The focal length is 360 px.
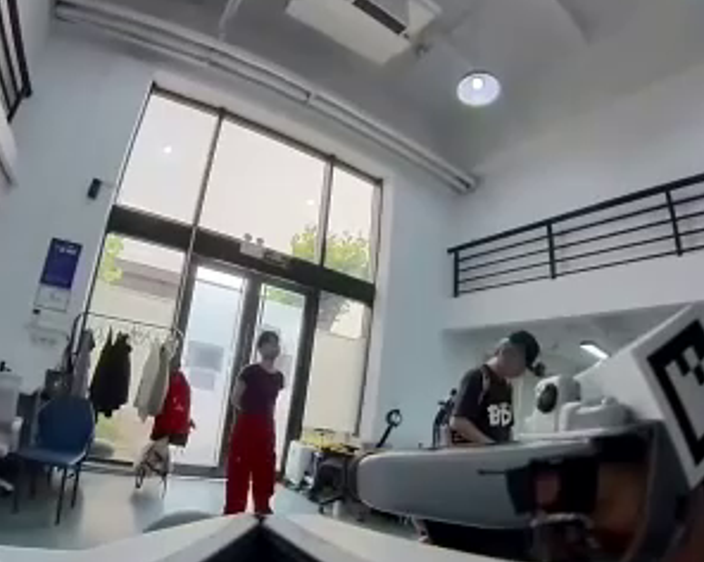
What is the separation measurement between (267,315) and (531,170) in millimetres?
4244

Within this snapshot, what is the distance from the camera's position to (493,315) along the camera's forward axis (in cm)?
500.6

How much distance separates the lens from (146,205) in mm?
3477

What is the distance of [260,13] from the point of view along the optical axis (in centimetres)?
411.8

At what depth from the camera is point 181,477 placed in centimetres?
310.6

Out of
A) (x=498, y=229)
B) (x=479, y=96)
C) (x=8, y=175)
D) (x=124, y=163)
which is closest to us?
(x=8, y=175)

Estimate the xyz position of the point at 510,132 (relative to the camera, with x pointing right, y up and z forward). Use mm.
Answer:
(2503, 2324, 5593)

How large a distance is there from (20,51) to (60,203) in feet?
5.091

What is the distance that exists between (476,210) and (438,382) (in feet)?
8.893

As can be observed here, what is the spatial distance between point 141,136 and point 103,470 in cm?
371.1

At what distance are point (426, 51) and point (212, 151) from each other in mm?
3219

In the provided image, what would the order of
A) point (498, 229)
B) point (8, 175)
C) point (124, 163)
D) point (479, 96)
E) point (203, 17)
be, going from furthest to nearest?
point (498, 229) → point (479, 96) → point (203, 17) → point (124, 163) → point (8, 175)

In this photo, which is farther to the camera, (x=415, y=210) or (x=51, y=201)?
(x=415, y=210)

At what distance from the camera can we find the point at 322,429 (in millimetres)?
4176

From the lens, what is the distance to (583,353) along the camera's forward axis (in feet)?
16.950

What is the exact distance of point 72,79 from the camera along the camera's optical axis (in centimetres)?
301.7

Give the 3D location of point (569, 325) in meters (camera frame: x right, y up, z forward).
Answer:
(2.797, -0.478, 4.476)

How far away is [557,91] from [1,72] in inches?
261.86

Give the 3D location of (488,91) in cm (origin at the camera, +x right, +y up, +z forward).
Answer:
(180.3, 241.4, 452.4)

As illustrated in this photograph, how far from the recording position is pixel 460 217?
19.841 ft

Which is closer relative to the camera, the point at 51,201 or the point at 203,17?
the point at 51,201

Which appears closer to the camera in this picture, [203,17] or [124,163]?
[124,163]

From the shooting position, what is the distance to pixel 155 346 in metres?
2.808
